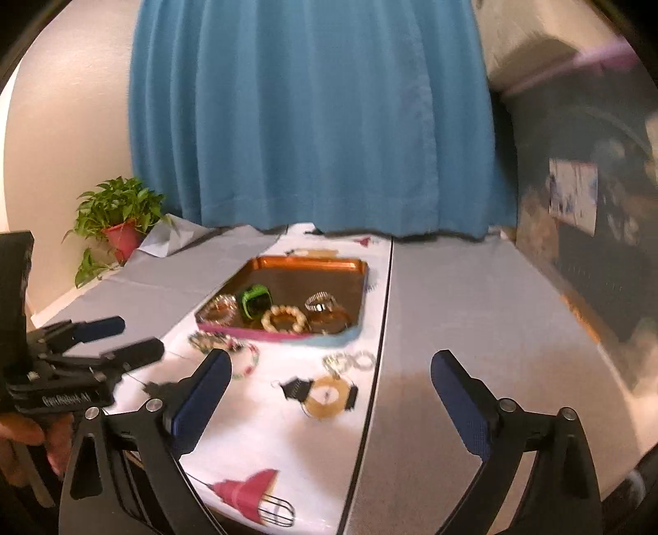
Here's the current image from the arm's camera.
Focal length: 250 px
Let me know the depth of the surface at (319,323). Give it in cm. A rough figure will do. 35 cm
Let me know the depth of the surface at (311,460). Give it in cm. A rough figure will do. 17 cm
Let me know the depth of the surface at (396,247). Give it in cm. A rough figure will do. 60 cm
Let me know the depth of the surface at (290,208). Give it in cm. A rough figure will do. 75 cm
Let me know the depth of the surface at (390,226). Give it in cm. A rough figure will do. 61 cm
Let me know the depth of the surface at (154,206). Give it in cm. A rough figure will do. 64 cm
